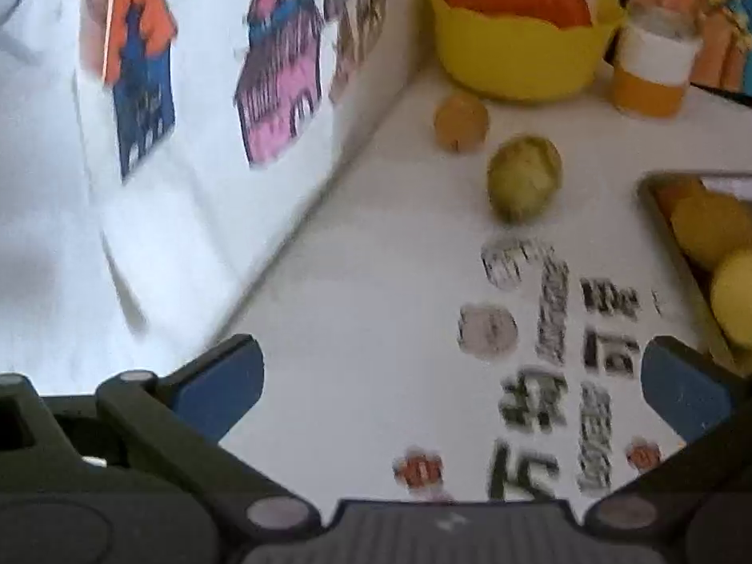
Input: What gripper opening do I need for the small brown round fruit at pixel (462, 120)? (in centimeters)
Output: 4.5
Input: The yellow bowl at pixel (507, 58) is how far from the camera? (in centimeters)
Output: 53.1
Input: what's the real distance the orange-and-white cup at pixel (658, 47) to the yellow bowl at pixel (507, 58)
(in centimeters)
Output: 15.4
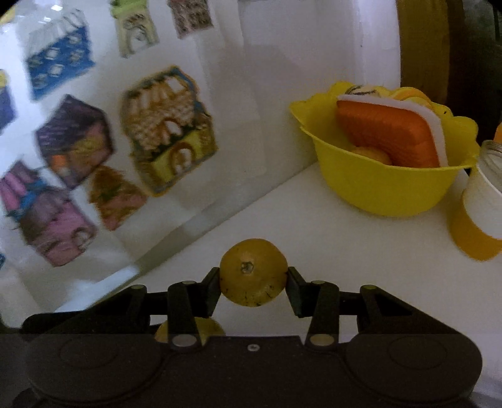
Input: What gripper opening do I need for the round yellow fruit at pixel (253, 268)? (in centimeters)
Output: 4.0
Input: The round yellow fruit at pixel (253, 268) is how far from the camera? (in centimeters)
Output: 13.2
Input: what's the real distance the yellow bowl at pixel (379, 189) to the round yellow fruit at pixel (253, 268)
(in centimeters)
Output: 13.4
